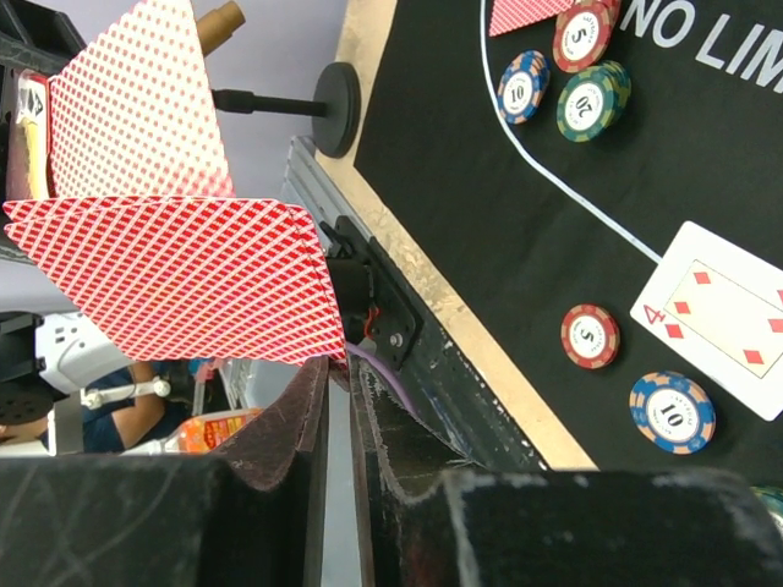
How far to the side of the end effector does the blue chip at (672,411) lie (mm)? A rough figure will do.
175 mm right.
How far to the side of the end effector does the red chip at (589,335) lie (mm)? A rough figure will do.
154 mm right.
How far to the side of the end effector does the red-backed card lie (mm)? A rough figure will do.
39 mm left.
